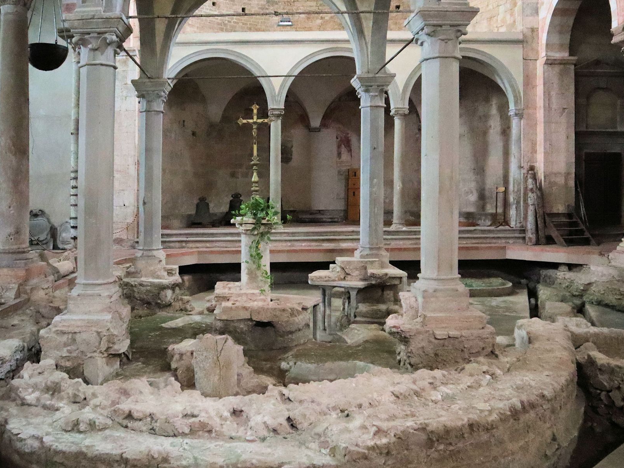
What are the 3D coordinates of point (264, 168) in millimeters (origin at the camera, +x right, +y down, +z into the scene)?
(-1605, -2232, 18668)

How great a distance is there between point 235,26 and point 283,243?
888cm

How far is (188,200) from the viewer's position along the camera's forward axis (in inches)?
688

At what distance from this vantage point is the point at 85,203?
5.89 m

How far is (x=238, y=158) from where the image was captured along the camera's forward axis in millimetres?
18640

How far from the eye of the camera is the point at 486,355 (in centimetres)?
524

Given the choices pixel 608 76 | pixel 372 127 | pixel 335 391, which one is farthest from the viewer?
pixel 608 76

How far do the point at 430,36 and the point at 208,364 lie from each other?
12.8 feet

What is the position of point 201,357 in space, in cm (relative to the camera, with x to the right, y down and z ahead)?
(-100, 112, 496)

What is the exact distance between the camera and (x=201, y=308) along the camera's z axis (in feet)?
31.5

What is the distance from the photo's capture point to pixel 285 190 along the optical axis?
18.9m

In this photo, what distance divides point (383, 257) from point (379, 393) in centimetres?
493

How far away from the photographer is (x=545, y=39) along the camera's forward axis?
13597 mm

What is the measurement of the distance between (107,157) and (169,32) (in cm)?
398

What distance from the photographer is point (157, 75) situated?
9096mm

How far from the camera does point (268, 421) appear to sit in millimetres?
3704

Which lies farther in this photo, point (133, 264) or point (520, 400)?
point (133, 264)

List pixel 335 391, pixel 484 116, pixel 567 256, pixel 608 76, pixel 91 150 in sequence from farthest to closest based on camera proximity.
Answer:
1. pixel 484 116
2. pixel 608 76
3. pixel 567 256
4. pixel 91 150
5. pixel 335 391

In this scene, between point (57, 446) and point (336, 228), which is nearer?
point (57, 446)

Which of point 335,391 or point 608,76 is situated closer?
point 335,391

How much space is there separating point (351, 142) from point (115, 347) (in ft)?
47.0

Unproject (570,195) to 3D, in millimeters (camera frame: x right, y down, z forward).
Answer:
(6673, -992, 13660)

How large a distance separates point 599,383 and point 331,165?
47.1 ft
